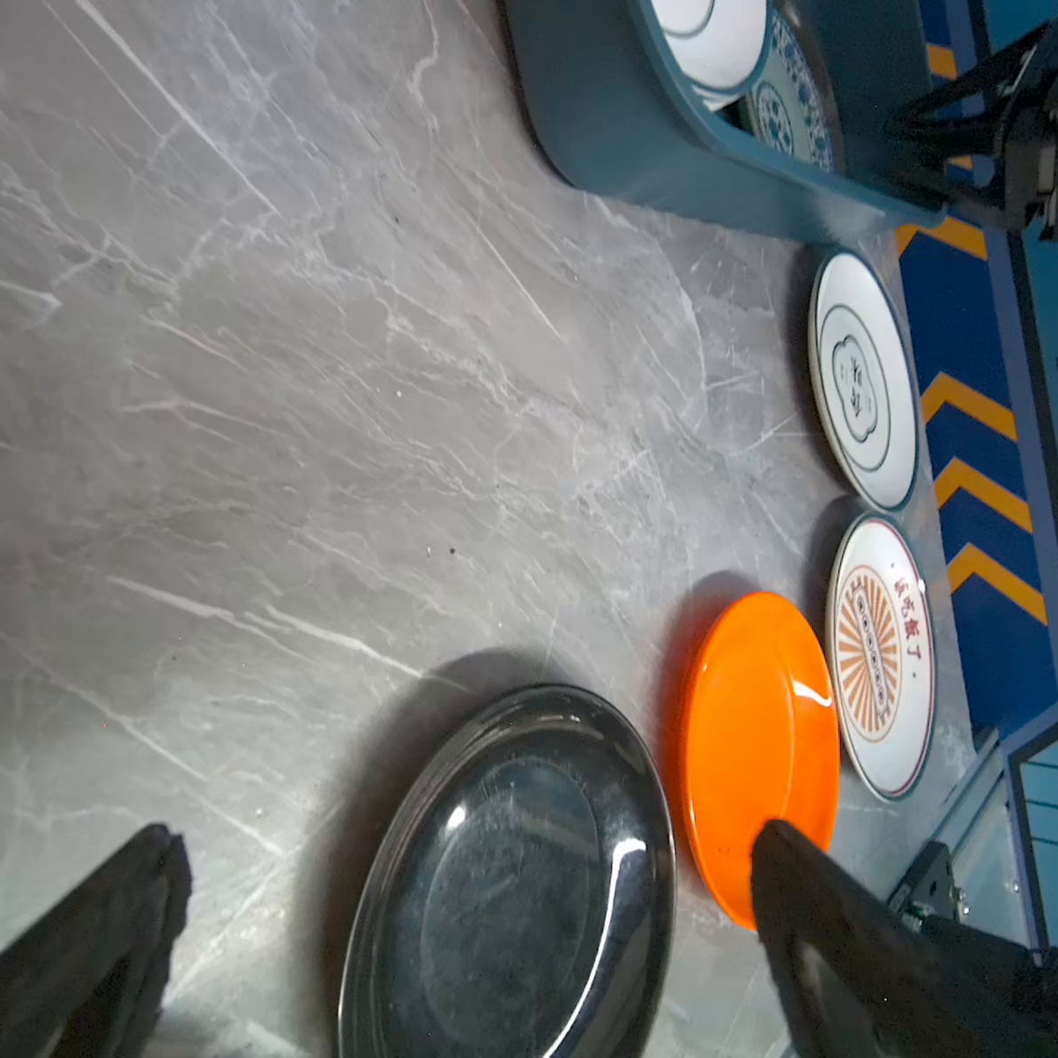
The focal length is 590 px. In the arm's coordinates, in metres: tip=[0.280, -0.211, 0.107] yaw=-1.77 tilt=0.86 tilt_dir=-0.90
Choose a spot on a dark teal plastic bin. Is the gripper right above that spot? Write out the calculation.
Dark teal plastic bin: at (633, 141)
Spot straight below the gripper: (260, 756)
Offset right in the image: about 0.116 m
Offset up in the image: about 0.206 m
Image right, in the arm's axes = (cos(yaw), sin(yaw)) = (cos(-1.77), sin(-1.77)) = (-0.198, -0.980)
Image up, in the arm's axes = (-sin(yaw), cos(yaw)) = (0.980, -0.198)
Move = offset right * image right + offset up * image up = 0.116 * (-0.198, -0.980) + 0.206 * (0.980, -0.198) = (0.179, -0.154) m
New position = tip + move = (0.280, -0.211) + (0.179, -0.154) = (0.459, -0.365) m
Length of the move = sqrt(0.179^2 + (-0.154)^2) = 0.236 m
Lined up (within 0.02 m)? 0.236 >= 0.02, so no
